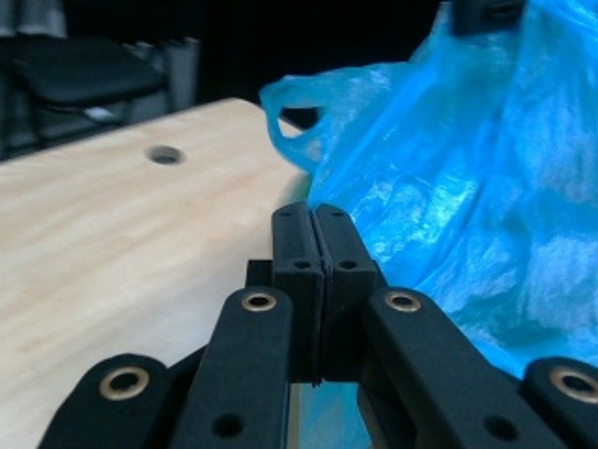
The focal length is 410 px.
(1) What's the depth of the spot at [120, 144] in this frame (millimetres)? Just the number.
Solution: 554
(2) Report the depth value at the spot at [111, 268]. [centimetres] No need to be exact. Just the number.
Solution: 39
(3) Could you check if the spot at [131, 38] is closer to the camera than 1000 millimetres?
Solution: No
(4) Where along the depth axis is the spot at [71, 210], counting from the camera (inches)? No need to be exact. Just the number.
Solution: 17
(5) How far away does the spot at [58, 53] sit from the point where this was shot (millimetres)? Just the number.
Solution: 1086
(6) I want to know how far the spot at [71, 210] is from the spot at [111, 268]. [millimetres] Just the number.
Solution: 101
